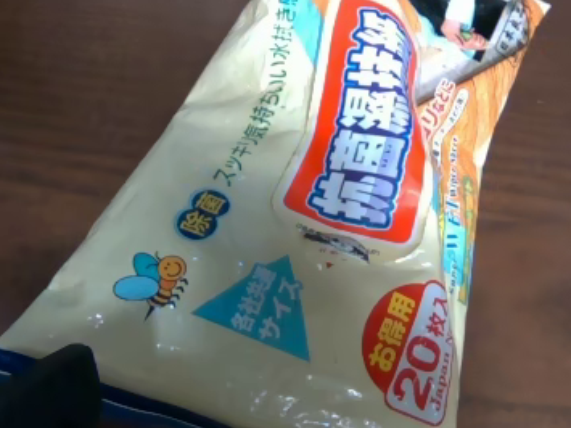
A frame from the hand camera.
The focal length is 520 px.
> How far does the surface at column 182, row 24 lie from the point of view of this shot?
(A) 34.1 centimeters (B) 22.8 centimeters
(B)
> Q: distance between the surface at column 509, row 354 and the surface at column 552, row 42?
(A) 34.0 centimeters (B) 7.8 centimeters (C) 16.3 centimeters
(C)
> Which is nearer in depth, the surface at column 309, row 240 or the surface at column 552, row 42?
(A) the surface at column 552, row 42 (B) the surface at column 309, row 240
(B)
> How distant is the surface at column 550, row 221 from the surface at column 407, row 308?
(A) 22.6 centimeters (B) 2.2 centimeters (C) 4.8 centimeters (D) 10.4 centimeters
(D)
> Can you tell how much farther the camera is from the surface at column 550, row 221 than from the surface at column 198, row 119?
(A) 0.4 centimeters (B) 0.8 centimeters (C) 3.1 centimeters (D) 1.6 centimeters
(C)
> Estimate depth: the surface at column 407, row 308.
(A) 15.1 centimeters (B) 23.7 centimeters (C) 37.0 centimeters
(A)
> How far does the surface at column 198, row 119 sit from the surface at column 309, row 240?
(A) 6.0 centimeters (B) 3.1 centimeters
(A)
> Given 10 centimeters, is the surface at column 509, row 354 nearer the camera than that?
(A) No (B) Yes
(A)
